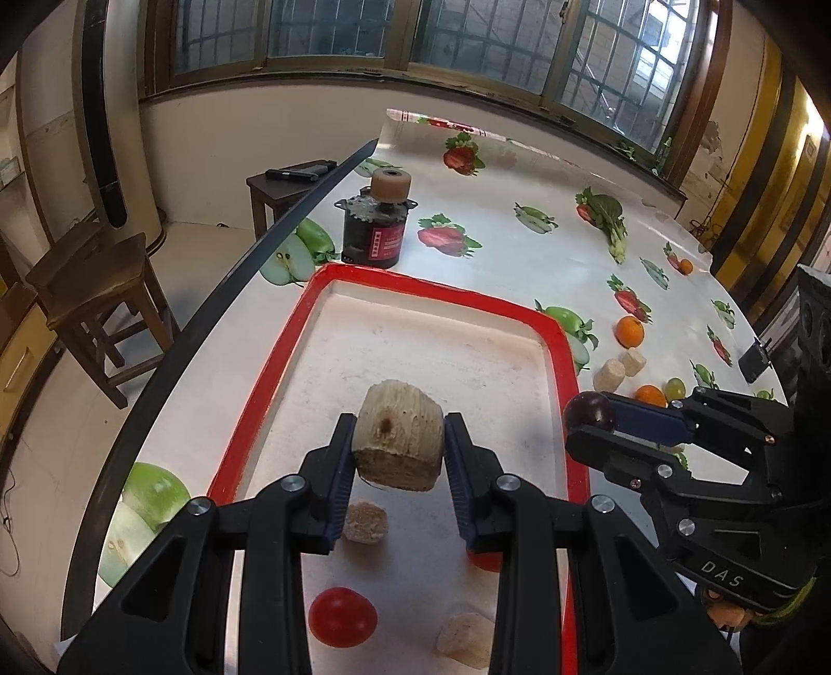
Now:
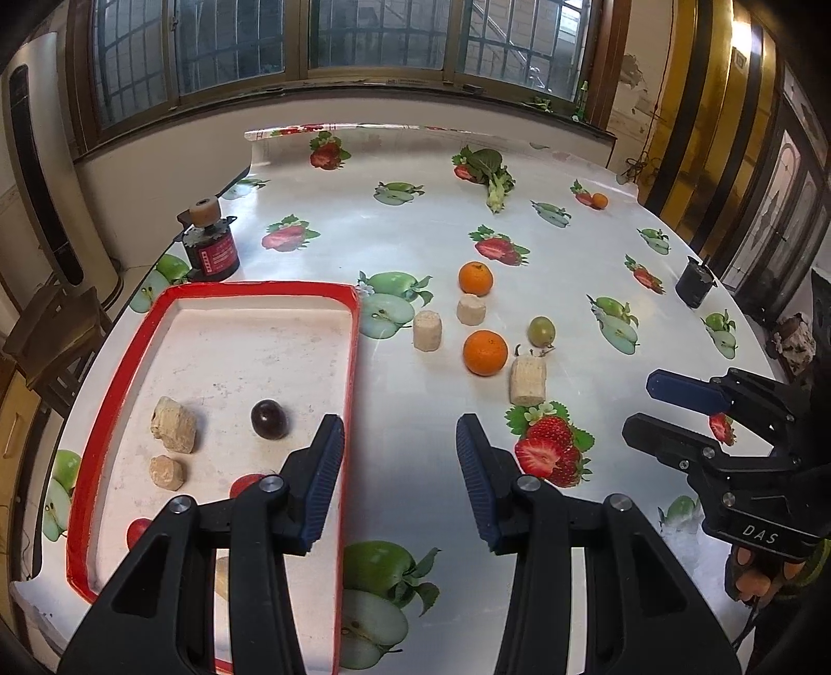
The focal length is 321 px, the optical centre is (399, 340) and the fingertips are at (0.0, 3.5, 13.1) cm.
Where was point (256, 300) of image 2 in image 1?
[444, 307]
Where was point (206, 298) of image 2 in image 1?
[381, 289]
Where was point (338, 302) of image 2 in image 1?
[535, 332]
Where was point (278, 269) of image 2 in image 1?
[445, 274]
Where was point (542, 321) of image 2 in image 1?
[676, 382]
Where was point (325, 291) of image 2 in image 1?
[527, 317]
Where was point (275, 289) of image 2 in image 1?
[469, 301]
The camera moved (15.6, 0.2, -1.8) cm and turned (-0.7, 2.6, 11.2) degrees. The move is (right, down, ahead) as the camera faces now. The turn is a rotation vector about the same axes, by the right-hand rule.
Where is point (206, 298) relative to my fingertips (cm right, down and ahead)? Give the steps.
Match in image 1: (381, 289)
Lens distortion: too large to triangulate
Depth: about 27.6 cm
Right of the camera: about -19.2 cm
Down from the camera: about -4.2 cm
From the fingertips = (right, down, depth) - fingertips = (-19.2, -4.2, 27.6) - (0.0, 3.5, 13.1) = (-19.2, -7.7, 14.5) cm
Would the fingertips close on that exact spot? no
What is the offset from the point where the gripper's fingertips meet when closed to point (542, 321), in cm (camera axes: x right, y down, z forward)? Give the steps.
Match in image 1: (676, 382)
Lens distortion: too large to triangulate
Depth: about 27.0 cm
Right of the camera: about 13.0 cm
Down from the camera: about -1.7 cm
From the fingertips = (right, down, depth) - fingertips = (13.0, -1.7, 27.0) - (0.0, 3.5, 13.1) = (13.0, -5.2, 13.9) cm
Would the fingertips close on that exact spot? no
